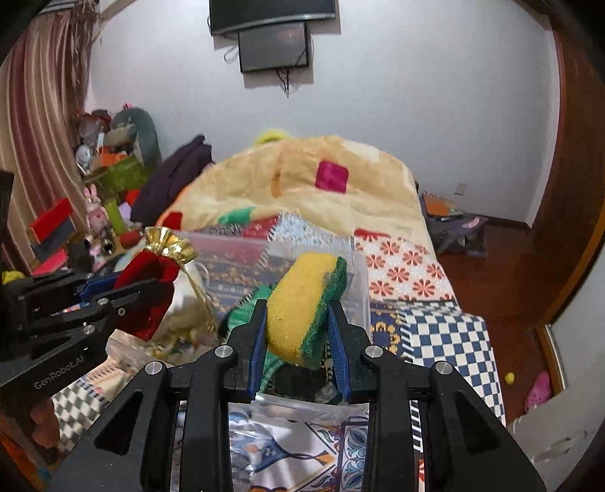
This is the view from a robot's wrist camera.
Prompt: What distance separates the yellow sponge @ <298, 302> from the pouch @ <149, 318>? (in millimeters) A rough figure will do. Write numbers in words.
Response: One hundred five millimetres.

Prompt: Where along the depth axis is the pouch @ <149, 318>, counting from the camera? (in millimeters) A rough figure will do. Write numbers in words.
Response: One hundred thirty-three millimetres.

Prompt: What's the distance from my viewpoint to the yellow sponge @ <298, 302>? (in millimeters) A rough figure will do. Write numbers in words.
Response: One hundred seventeen millimetres.

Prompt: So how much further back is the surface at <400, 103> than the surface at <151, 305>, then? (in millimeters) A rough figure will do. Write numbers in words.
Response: Nine hundred twenty-five millimetres.

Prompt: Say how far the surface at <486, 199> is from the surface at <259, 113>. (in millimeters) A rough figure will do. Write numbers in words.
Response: One thousand seven hundred millimetres.

